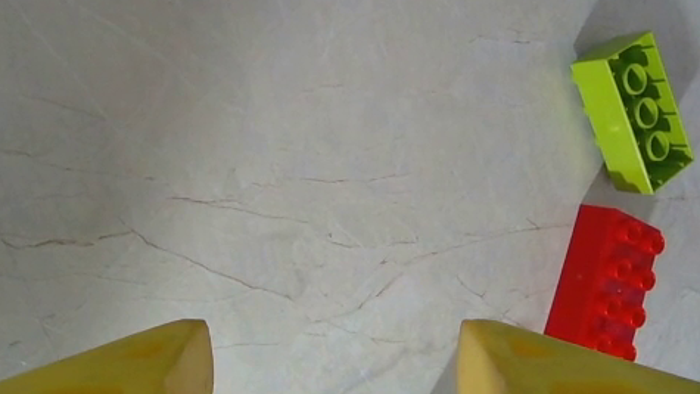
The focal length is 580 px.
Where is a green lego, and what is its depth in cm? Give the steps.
Location: (630, 105)
Edges: (594, 130), (675, 100)
Apparent size = √((675 - 594)² + (130 - 100)²) = 86 px
True size ≈ 3.9 cm
Depth = focal length × true size / apparent size = 580 × 3.9 / 86 = 26.3 cm
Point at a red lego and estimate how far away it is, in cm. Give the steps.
Location: (597, 312)
Edges: (564, 268), (646, 291)
Apparent size = √((646 - 564)² + (291 - 268)²) = 85 px
True size ≈ 3.5 cm
Depth = focal length × true size / apparent size = 580 × 3.5 / 85 = 23.9 cm
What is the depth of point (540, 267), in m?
0.250
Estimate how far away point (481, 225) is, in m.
0.237
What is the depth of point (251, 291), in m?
0.198
